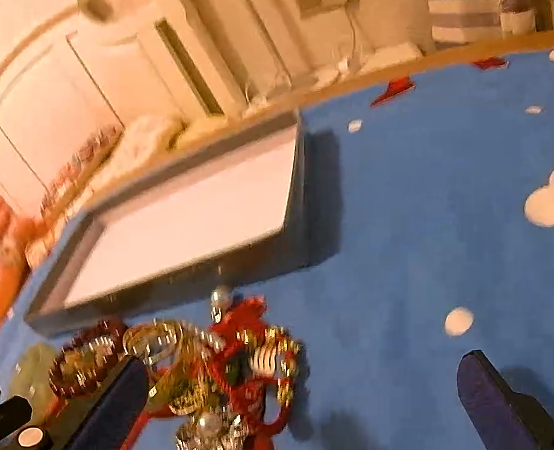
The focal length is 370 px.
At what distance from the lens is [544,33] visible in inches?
12.79

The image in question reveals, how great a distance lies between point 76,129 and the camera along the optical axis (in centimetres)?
127.8

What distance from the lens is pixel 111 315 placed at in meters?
0.26

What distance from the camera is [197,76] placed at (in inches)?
43.58

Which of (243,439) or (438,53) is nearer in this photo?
(243,439)

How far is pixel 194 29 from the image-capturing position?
96.7 cm

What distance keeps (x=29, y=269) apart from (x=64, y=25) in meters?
0.86

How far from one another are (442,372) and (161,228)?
28.5 cm

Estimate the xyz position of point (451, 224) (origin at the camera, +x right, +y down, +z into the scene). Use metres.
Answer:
(0.094, -0.001, 0.185)

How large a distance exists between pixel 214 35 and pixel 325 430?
1138 millimetres

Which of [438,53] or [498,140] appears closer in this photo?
[498,140]

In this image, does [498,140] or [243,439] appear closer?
[243,439]

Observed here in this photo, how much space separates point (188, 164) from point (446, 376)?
1.037 ft

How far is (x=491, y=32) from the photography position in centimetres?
56.5

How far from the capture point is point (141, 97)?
115.9 centimetres

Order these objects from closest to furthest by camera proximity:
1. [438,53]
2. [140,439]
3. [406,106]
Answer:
1. [140,439]
2. [406,106]
3. [438,53]

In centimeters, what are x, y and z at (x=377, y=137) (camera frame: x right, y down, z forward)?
(7.9, -7.2, 28.5)

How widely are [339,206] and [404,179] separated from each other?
1.82 inches

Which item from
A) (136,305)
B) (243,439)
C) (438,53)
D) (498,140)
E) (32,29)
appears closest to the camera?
(243,439)

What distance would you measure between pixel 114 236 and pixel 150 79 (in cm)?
89.8

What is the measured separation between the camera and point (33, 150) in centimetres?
137.5

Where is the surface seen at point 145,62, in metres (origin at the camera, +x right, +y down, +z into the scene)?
(-0.429, -0.528, 1.067)

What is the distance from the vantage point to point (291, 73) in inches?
42.16
